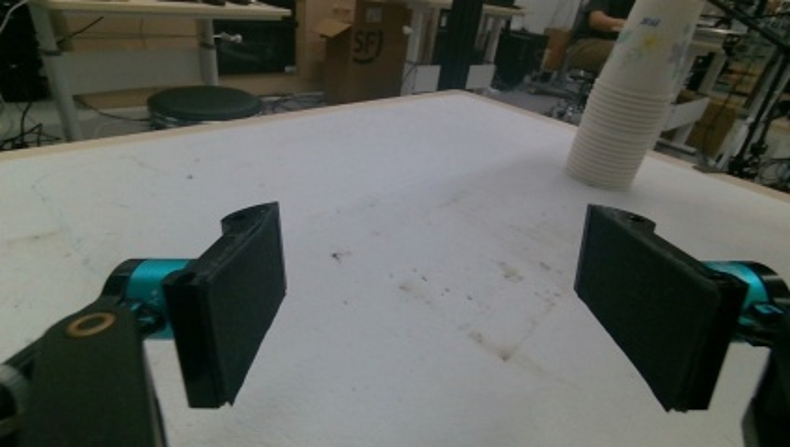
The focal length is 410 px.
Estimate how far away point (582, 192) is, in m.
0.411
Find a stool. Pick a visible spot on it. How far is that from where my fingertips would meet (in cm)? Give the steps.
Where the fingertips would meet: at (429, 250), depth ≈ 11.4 cm
Stool: at (185, 107), depth ≈ 109.3 cm
Ahead = object depth − fingertip depth = 109.3 − 11.4 = 97.9 cm
Right of the fingertips ≈ -58.0 cm
Down from the fingertips ≈ -32.4 cm
Straight-line distance = √(ahead² + right² + down²) = √(97.9² + (-58.0)² + (-32.4)²) = 118.3 cm
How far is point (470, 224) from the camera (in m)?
0.324
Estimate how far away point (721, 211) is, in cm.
42.6
